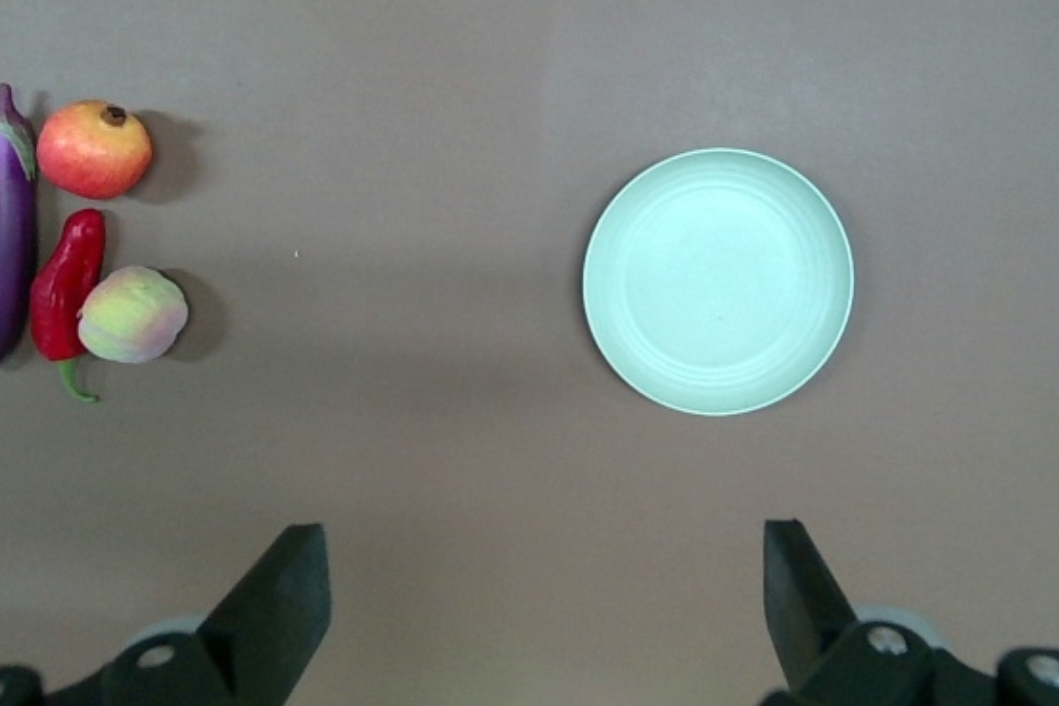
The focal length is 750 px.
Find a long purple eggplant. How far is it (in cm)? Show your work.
Location: (4, 139)
Edge pixels: (6, 85), (6, 355)
Size in the image = 355 - 85 = 270 px
True size ≈ 23.8 cm
Distance = focal length * true size / size in the image = 750 * 23.8 / 270 = 66.1 cm
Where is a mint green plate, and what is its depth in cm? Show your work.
Location: (716, 271)
Edge pixels: (584, 282), (852, 282)
Size in the image = 852 - 584 = 268 px
True size ≈ 22.5 cm
Distance = focal length * true size / size in the image = 750 * 22.5 / 268 = 63.0 cm
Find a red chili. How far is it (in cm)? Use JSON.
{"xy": [68, 277], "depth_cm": 62.6}
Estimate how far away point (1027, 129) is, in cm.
61.6
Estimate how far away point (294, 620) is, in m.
0.132
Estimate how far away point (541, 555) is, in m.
0.680
